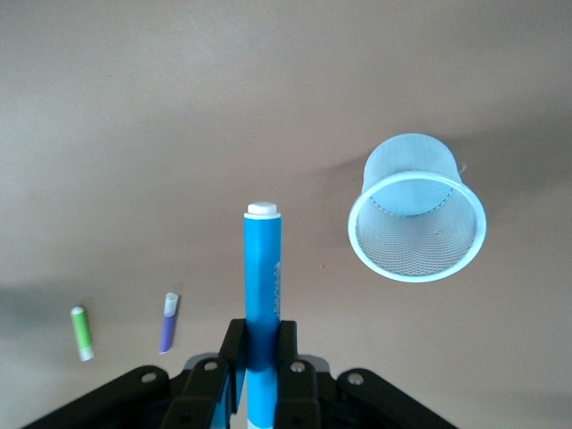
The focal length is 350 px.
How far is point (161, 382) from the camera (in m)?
0.11
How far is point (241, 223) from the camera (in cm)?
39.4
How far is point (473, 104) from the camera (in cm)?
27.6
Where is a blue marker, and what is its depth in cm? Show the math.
Location: (263, 222)
Endpoints: (246, 315), (279, 315)
Span in the image = 279 - 246 = 33 px
Actual span ≈ 1.4 cm
Distance from the camera = focal length · actual span / span in the image = 350 · 1.4 / 33 = 14.8 cm
